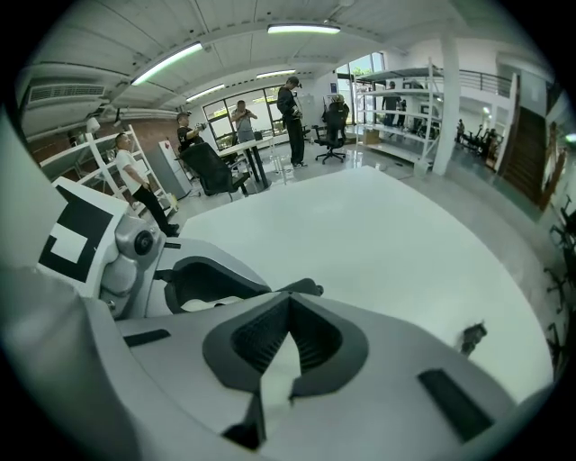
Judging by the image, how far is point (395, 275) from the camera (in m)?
0.143

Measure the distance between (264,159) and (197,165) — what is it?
286.0 centimetres

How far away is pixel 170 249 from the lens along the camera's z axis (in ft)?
0.323

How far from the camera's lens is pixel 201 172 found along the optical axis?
1.216 meters

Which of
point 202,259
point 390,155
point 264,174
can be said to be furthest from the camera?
point 390,155

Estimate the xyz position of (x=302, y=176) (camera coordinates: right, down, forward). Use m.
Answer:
(0.235, -0.906, 2.331)

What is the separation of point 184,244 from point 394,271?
9.64 inches

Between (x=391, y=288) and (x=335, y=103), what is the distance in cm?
271.1

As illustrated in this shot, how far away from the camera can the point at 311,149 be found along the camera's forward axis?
137.44 inches

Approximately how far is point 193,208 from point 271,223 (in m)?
2.940

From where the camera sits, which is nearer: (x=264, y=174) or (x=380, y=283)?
(x=380, y=283)

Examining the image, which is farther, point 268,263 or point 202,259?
point 268,263

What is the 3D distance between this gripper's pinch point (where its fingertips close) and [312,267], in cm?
8.6

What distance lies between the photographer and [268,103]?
418.3 cm

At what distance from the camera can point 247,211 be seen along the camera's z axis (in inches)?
12.78

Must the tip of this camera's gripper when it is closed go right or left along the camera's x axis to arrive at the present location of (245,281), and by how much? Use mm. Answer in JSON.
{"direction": "left", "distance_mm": 37}

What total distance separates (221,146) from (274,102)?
2.730m

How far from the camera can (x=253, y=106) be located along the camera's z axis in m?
4.076

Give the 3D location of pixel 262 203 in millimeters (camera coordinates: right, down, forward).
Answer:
(-69, -58, 336)

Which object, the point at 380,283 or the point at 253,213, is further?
the point at 253,213

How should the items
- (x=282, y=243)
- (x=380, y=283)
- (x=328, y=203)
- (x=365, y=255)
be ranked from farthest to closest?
(x=328, y=203)
(x=282, y=243)
(x=365, y=255)
(x=380, y=283)

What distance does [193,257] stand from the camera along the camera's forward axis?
107 millimetres

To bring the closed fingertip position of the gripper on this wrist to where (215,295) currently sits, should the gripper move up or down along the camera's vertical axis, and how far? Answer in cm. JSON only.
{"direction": "down", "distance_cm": 2.4}

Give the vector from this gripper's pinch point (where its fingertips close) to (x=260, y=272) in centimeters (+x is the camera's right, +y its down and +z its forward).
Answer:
(-3.7, 1.5, 8.8)

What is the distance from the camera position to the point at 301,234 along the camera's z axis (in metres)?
0.235

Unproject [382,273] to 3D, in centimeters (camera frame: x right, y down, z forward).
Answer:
(11.9, 6.0, 15.1)

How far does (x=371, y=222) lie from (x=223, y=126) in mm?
6393
